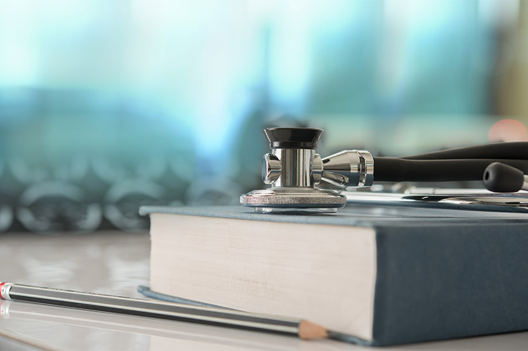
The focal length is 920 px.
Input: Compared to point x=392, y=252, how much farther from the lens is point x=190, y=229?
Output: Approximately 3.6 inches
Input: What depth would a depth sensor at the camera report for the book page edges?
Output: Approximately 14.6 inches
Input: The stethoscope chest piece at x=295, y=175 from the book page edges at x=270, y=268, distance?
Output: Approximately 1.8 inches
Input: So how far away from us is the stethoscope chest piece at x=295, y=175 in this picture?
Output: Approximately 15.6 inches
